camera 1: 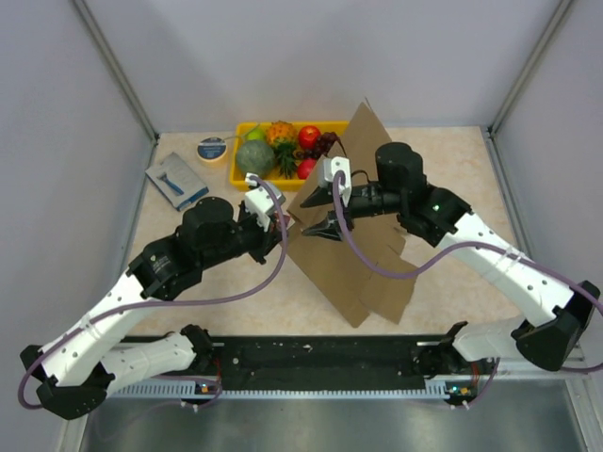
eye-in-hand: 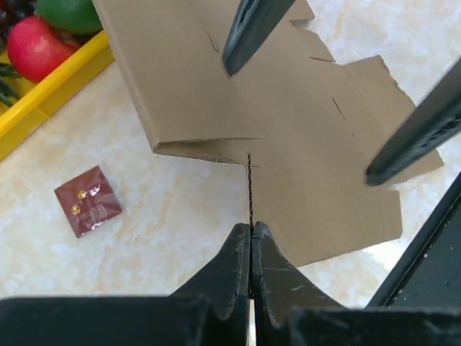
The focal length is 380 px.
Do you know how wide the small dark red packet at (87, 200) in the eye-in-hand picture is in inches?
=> Approx. 2.4 in.
